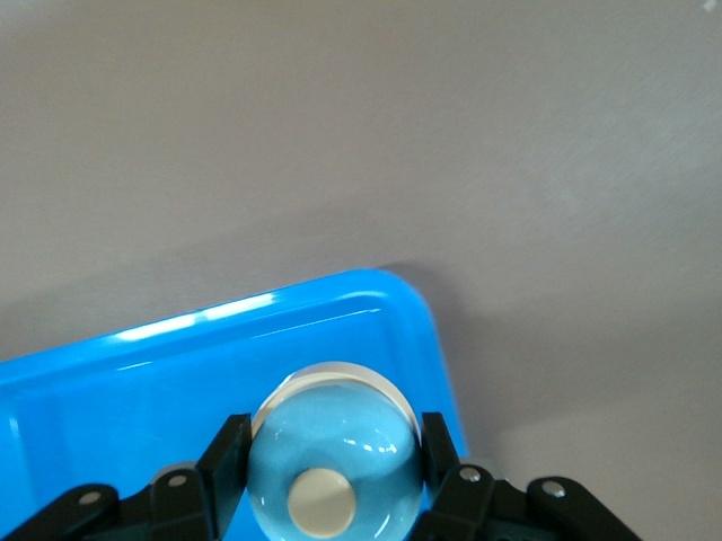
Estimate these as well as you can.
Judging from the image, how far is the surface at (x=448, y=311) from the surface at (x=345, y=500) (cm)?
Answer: About 15 cm.
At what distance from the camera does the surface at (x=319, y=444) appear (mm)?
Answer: About 129 mm.
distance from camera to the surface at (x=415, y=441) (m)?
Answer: About 0.14 m.
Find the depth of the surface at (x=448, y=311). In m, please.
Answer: About 0.25 m.
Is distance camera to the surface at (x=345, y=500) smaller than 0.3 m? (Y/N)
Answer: Y.
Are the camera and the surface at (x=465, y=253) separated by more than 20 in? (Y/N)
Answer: N.
